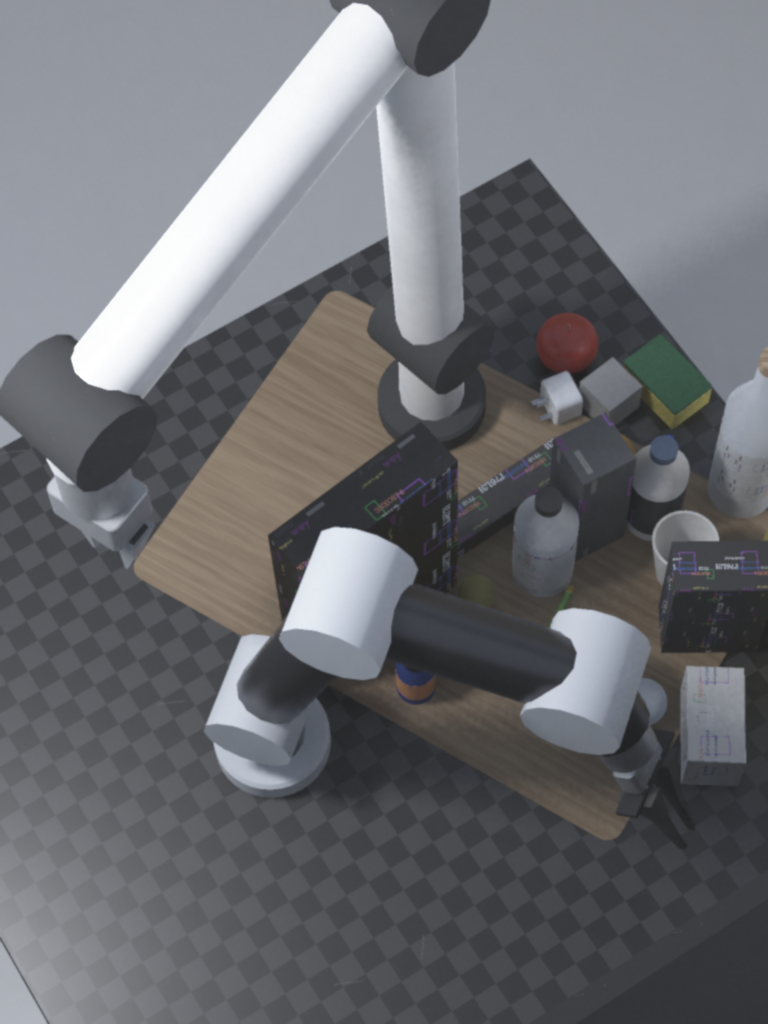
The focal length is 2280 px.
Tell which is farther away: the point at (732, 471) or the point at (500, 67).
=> the point at (500, 67)
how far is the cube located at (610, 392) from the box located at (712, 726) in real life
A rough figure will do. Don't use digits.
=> forty-three centimetres
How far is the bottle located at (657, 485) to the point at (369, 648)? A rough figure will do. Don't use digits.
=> fifty-eight centimetres
